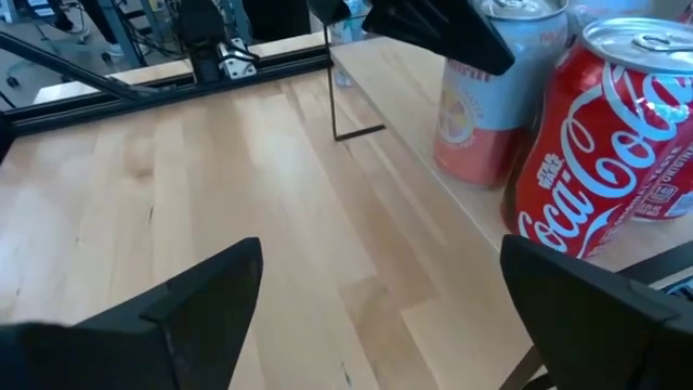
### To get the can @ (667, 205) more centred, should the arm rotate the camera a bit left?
no

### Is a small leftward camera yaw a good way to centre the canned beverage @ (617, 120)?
no

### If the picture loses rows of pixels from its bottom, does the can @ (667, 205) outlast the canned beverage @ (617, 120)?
no

